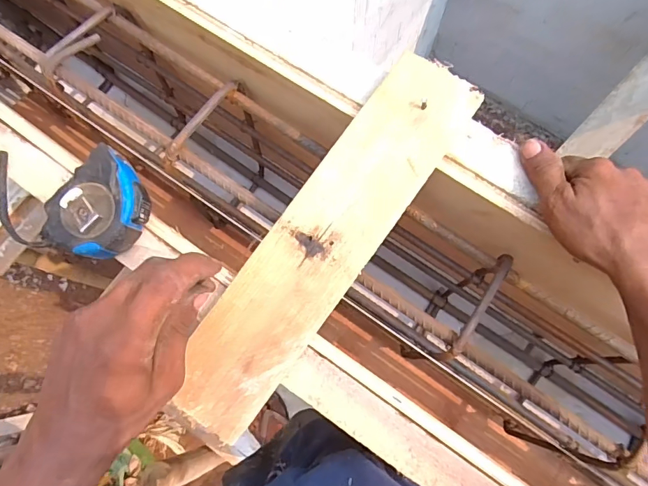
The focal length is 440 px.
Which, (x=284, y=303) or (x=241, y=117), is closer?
(x=284, y=303)

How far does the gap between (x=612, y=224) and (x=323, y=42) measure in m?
1.849

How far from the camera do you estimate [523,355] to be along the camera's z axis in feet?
1.937

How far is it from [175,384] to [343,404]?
0.135 m

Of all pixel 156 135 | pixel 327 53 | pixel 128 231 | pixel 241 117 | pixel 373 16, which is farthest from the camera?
pixel 373 16

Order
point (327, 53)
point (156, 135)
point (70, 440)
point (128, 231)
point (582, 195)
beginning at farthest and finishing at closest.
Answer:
point (327, 53) > point (156, 135) > point (128, 231) > point (582, 195) > point (70, 440)

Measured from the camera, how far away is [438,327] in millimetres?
389

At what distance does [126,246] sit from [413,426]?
10.44 inches

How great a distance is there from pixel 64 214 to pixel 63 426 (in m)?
0.174

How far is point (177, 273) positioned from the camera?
22.5cm

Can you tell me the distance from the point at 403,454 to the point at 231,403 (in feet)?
0.437

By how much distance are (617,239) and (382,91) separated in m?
0.202

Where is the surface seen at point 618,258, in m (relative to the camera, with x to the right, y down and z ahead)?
(0.193, 0.010, 0.287)

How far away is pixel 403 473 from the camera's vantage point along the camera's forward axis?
1.062ft

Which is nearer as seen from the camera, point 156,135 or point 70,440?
point 70,440

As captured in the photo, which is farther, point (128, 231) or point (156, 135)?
point (156, 135)

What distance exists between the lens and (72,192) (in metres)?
0.334

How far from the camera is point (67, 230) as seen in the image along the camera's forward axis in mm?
331

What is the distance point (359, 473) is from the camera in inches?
13.09

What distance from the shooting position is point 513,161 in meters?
0.354

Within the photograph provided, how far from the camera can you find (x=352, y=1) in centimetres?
194.9

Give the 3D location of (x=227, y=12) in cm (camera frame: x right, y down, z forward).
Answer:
(-29.1, -69.1, 131.7)

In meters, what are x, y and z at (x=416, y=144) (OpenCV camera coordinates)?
(0.074, -0.079, 0.351)
